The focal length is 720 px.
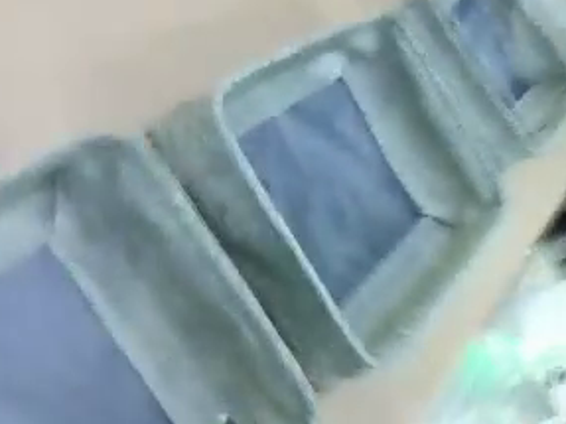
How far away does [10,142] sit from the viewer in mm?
429

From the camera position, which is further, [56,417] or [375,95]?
[375,95]

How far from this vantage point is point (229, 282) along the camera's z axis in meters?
0.395

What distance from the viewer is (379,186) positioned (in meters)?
0.644

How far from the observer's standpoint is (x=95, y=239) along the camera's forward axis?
428 mm

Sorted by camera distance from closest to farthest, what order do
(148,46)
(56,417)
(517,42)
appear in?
1. (56,417)
2. (148,46)
3. (517,42)

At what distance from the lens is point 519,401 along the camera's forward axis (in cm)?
93.5

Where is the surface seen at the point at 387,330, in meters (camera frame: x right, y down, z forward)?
(0.079, 0.090, 0.535)

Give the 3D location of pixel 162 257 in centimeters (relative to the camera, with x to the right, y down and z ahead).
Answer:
(-7.1, 2.6, 41.4)

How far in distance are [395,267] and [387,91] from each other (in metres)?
0.168

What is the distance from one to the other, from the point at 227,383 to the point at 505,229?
44.3 cm

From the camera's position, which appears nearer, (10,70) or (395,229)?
(10,70)

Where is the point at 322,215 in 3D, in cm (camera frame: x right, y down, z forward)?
(3.2, 0.3, 58.2)

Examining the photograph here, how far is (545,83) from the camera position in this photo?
927 millimetres

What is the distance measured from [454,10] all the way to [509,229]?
282 millimetres

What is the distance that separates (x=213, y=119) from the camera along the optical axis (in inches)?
16.80

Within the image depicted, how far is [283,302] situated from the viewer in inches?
18.11

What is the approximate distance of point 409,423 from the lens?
0.571 metres

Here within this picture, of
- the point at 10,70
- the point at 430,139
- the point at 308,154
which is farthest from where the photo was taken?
the point at 430,139

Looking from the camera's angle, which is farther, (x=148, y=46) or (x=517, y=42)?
(x=517, y=42)

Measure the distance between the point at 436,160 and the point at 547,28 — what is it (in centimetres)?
35.5

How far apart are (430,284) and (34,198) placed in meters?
0.321

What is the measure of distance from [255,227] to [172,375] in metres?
0.105
